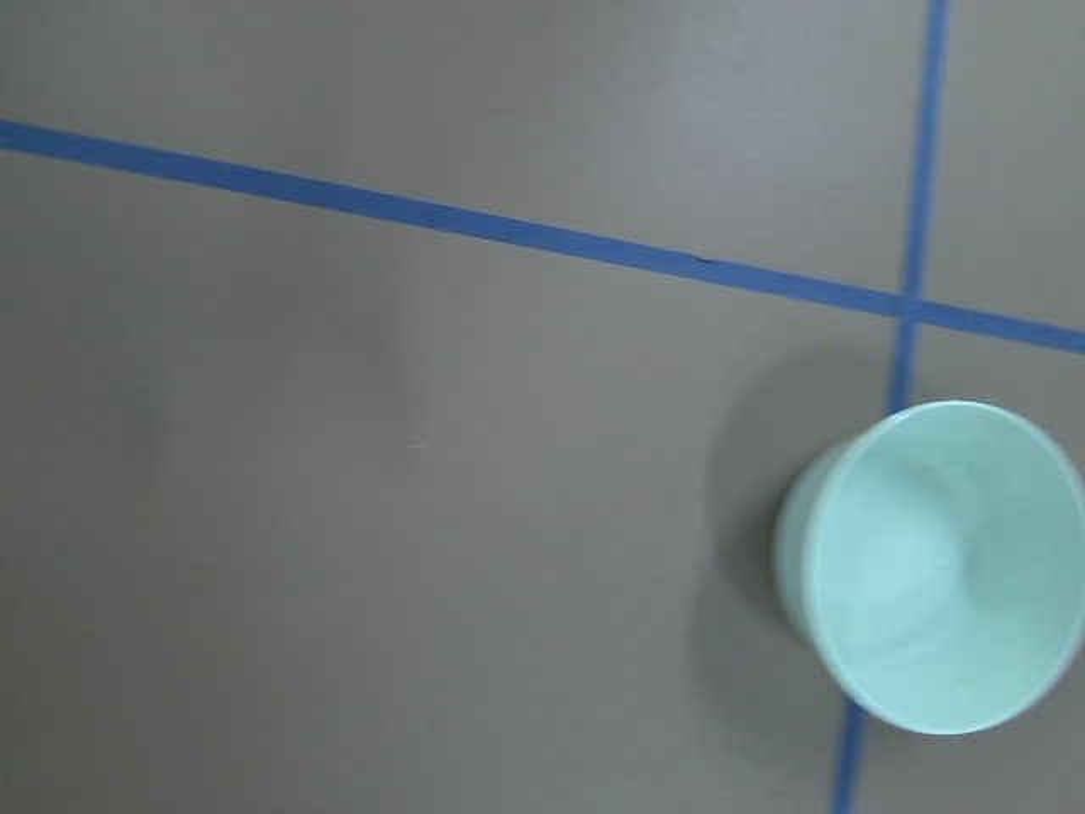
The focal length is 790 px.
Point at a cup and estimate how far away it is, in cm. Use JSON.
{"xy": [928, 550], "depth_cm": 32.6}
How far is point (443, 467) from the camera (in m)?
0.30
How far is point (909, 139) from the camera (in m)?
0.34
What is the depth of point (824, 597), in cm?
31.9
